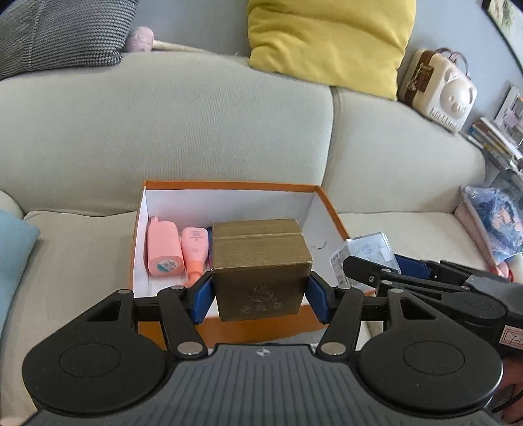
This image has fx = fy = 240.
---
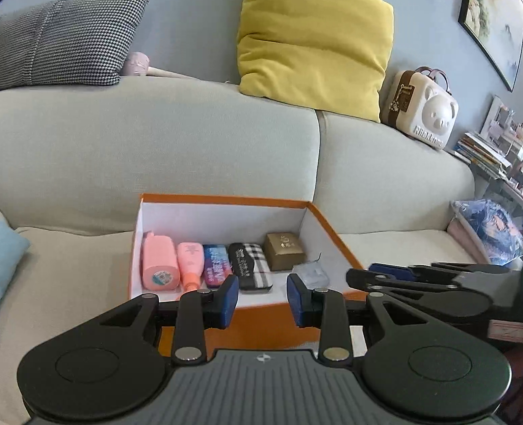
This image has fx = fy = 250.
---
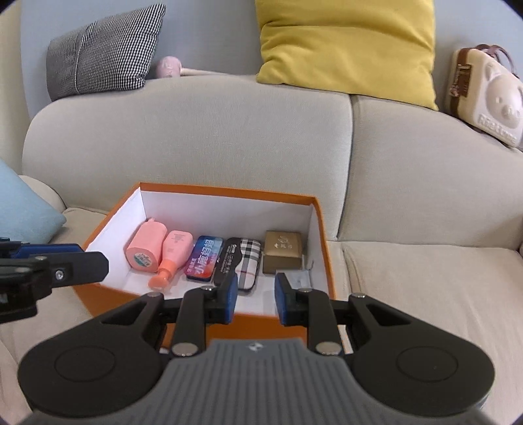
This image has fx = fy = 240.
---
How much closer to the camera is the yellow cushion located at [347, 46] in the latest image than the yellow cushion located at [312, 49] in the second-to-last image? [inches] 4.8 inches.
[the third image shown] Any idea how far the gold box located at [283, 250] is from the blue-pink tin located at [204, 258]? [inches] Around 5.0 inches.
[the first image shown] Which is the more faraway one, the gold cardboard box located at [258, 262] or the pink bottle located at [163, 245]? The pink bottle.
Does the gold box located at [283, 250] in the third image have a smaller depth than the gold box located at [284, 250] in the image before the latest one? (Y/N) Y.
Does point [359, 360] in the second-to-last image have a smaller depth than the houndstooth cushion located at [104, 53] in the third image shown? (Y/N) Y.
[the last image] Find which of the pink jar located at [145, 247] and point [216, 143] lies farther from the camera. Point [216, 143].
